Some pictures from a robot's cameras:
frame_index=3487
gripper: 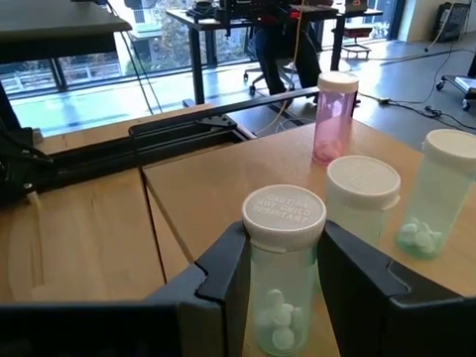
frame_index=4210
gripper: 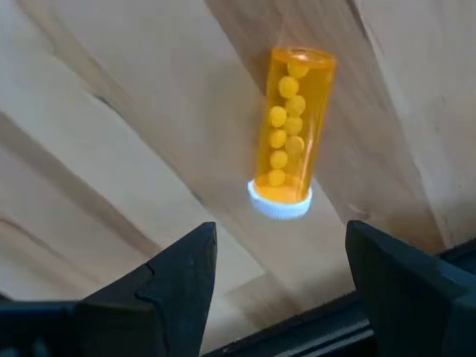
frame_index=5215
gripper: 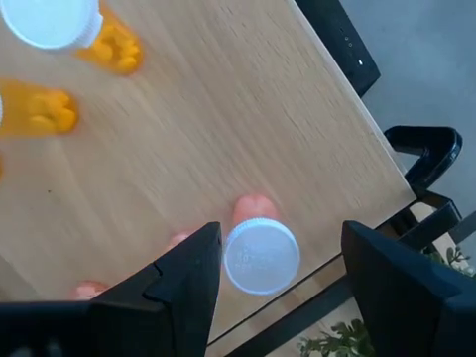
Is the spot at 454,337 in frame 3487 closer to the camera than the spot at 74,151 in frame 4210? Yes.
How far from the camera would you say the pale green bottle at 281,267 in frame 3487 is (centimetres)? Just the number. 10.0
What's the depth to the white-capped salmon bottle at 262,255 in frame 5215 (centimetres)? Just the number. 14.7
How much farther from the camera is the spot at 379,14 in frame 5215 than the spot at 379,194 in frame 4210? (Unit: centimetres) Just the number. 92.4
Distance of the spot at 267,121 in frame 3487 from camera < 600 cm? Yes.
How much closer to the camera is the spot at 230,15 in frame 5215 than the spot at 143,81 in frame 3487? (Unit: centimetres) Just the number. 333.5
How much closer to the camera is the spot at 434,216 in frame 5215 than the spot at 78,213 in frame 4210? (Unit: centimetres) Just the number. 2.2
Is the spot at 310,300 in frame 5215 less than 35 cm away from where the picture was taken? Yes.
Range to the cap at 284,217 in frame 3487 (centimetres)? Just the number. 9.8
